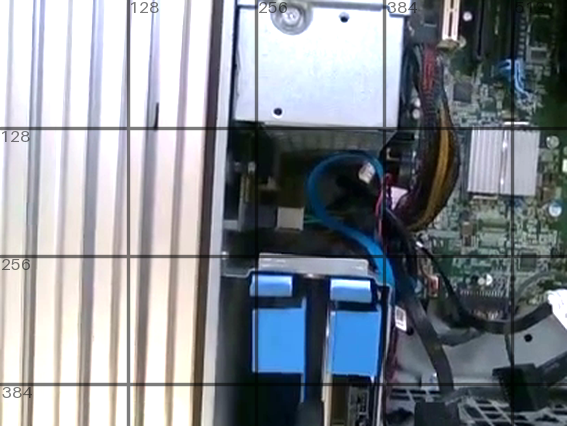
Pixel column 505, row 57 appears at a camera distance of 34.3 centimetres.
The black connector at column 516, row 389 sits 16.2 centimetres from the camera.
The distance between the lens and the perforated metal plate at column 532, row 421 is 29.5 centimetres.
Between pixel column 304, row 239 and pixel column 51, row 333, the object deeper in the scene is pixel column 51, row 333.
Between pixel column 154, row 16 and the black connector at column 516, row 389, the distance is 33.2 centimetres.
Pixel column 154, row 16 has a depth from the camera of 38.6 centimetres.
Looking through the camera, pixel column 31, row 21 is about 38.9 centimetres away.
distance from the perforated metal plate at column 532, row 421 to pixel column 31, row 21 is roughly 40.8 centimetres
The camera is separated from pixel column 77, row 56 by 38.7 centimetres.
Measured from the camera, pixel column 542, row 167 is 34.3 centimetres away.
